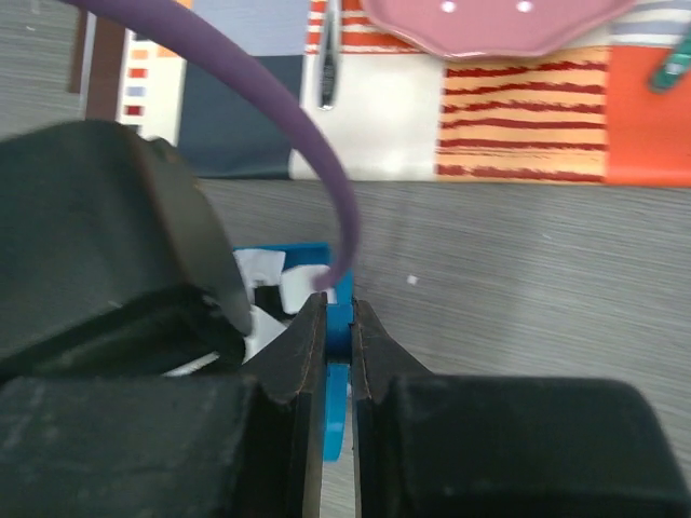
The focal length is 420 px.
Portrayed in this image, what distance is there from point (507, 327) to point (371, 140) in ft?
0.460

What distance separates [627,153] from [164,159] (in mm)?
241

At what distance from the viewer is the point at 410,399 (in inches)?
1.35

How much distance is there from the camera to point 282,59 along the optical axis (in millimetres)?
284

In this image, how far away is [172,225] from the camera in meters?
0.080

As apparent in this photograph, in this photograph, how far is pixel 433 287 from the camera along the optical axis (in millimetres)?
257

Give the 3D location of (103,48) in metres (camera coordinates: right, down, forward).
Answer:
(-0.185, -0.159, 0.317)

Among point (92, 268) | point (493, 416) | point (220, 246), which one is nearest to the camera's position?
point (493, 416)

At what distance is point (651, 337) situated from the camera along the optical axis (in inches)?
9.08

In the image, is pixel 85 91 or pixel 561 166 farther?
pixel 85 91

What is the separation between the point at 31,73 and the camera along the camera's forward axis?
330mm

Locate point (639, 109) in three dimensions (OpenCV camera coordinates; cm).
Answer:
(16.3, -8.3, 23.3)

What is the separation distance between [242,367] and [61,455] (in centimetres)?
5.8

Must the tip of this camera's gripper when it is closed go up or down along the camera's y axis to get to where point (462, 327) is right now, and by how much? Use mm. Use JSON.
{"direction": "down", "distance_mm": 23}

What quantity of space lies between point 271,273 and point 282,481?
0.141 metres

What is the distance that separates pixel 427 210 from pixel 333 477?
175 millimetres

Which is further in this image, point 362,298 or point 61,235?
point 362,298

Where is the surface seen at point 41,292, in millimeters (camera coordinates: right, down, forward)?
(-52, 6, 72)

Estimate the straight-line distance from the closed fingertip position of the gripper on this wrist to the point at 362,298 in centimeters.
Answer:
11.7

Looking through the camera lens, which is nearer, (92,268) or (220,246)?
(92,268)

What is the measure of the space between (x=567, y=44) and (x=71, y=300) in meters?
0.279

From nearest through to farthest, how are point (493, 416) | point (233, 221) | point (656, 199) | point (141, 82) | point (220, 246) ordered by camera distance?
1. point (493, 416)
2. point (220, 246)
3. point (656, 199)
4. point (233, 221)
5. point (141, 82)

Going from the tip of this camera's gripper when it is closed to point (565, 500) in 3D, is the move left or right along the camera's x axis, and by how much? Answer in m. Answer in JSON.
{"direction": "right", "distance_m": 0.018}

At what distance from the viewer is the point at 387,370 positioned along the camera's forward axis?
84 millimetres

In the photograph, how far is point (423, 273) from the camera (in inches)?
10.17

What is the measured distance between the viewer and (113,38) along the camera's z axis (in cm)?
31.5

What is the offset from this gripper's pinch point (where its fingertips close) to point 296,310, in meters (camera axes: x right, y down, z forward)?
(-0.019, 0.005, 0.035)
